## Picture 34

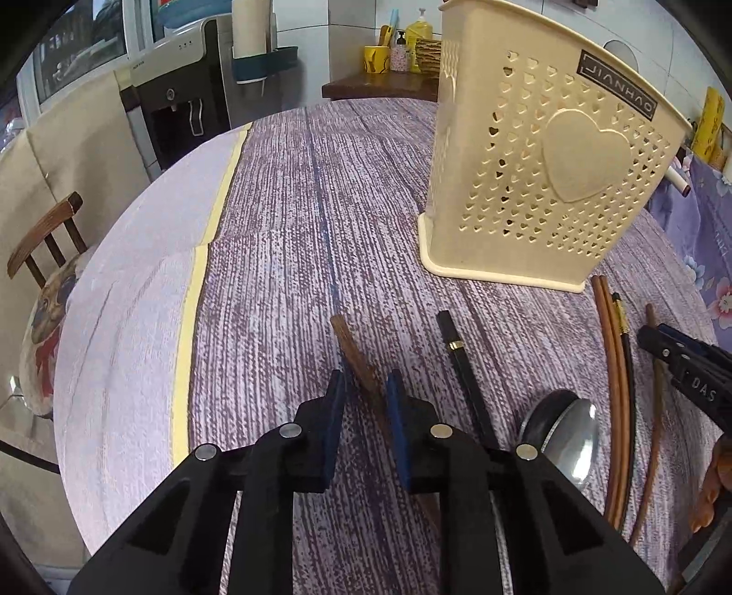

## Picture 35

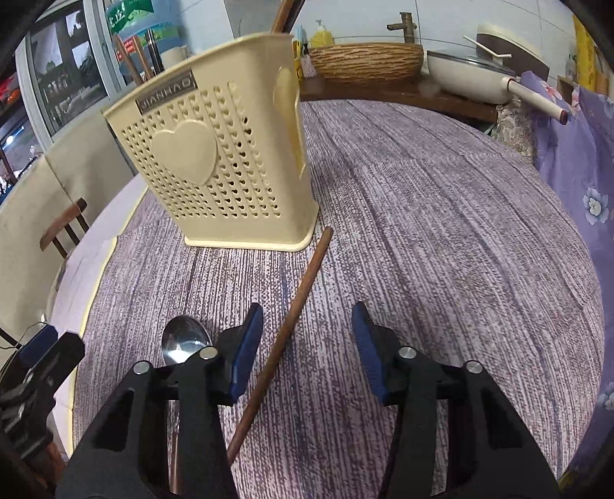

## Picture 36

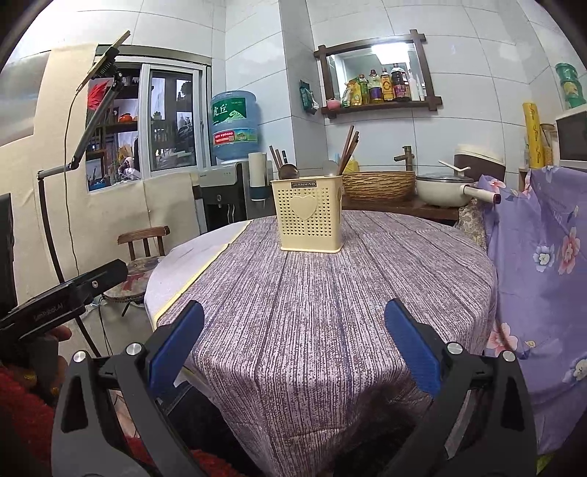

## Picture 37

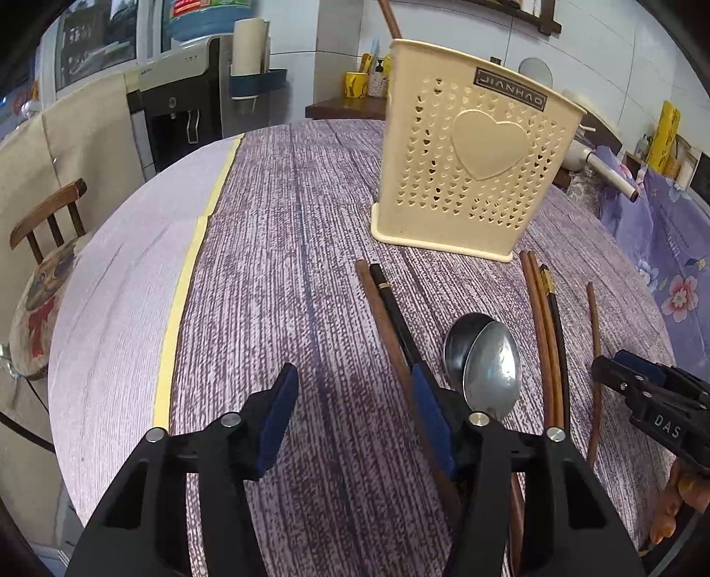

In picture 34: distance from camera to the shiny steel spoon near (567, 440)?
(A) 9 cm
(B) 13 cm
(A) 9 cm
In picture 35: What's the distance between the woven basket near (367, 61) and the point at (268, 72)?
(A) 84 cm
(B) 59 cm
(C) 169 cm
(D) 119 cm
(B) 59 cm
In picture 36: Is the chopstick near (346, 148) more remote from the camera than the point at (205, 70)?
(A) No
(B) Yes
(A) No
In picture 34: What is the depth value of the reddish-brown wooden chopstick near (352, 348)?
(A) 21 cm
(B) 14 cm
(B) 14 cm
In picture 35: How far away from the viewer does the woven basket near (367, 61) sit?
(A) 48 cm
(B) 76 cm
(A) 48 cm
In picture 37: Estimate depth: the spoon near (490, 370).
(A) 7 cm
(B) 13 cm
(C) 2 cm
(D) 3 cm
(B) 13 cm
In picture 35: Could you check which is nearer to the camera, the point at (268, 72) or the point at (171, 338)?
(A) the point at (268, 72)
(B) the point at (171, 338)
(A) the point at (268, 72)
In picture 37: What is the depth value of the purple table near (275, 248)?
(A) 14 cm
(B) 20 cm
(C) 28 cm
(B) 20 cm
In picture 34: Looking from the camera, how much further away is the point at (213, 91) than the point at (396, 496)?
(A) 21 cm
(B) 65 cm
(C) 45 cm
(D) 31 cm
(D) 31 cm
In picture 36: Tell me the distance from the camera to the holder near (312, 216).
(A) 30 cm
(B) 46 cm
(B) 46 cm
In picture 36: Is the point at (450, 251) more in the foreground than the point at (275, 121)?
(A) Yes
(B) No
(A) Yes
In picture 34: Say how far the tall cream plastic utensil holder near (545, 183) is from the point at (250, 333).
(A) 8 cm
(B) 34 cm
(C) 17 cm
(C) 17 cm
